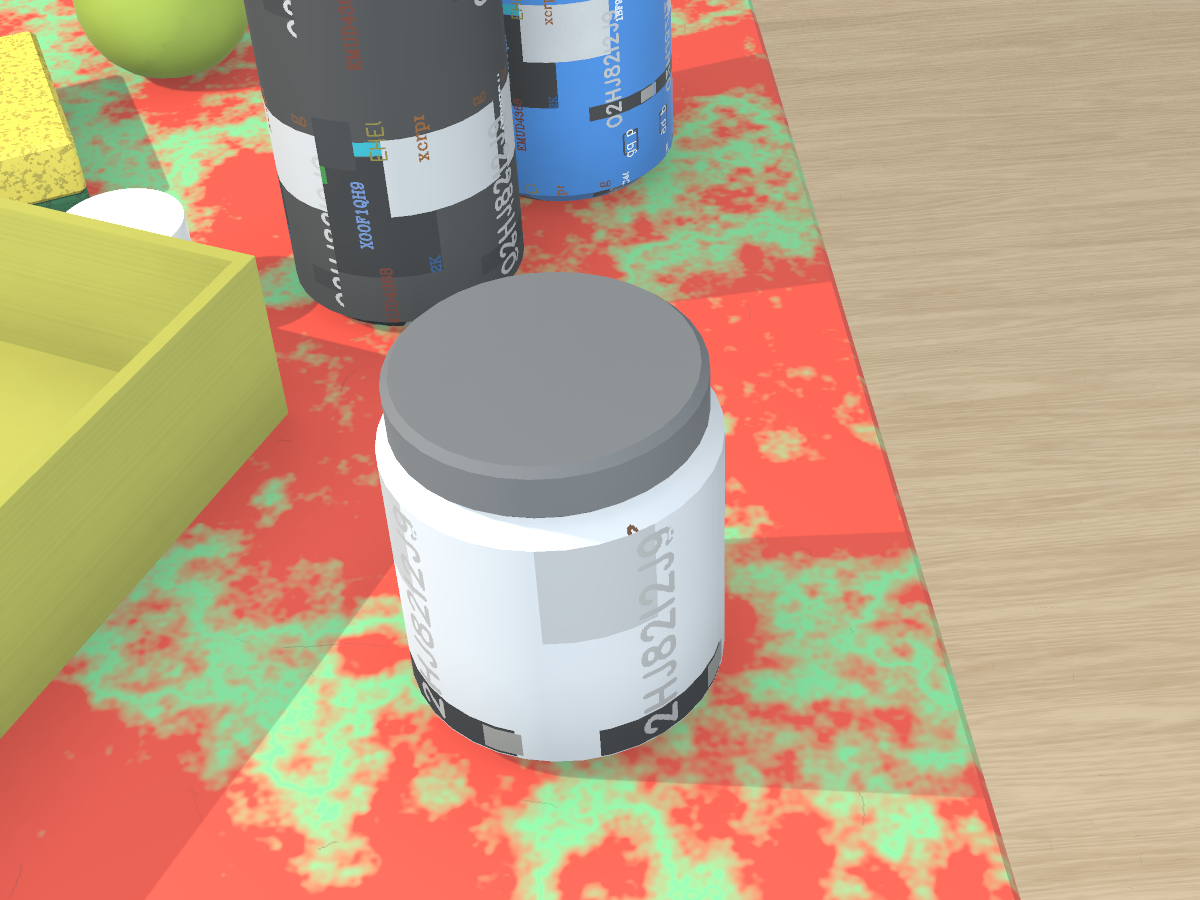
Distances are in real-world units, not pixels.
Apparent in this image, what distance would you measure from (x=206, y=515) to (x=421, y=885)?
150mm

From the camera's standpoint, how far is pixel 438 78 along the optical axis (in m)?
0.507

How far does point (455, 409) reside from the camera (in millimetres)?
378

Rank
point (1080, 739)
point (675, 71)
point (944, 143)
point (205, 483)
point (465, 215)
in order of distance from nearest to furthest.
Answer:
point (205, 483)
point (465, 215)
point (675, 71)
point (1080, 739)
point (944, 143)

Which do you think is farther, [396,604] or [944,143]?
[944,143]

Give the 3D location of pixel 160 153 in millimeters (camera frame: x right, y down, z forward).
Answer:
(-169, -114, 659)

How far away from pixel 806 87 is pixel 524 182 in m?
1.529

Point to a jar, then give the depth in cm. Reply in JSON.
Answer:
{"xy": [556, 512], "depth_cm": 36.9}

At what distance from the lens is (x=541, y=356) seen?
1.283 ft

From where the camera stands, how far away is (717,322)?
56.0cm

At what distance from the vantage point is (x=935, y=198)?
187.7cm

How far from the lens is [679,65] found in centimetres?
69.3

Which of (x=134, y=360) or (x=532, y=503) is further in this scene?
(x=134, y=360)

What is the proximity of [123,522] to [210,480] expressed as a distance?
4.0 centimetres

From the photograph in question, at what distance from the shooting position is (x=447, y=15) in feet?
1.633

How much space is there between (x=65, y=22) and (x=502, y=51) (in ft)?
0.996

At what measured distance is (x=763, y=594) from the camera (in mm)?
466

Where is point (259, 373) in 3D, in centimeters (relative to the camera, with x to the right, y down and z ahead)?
(-10.2, -2.3, 51.4)
